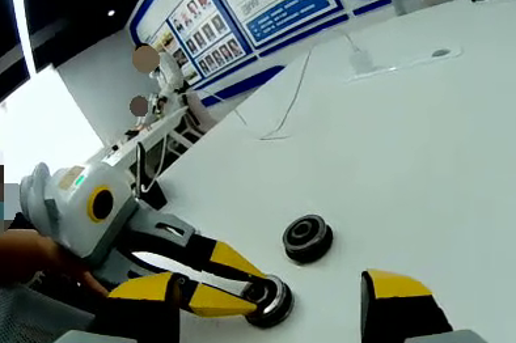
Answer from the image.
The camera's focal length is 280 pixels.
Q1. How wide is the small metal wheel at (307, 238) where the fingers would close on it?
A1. Around 1.6 in across.

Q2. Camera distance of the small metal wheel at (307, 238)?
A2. It's about 8.6 in away.

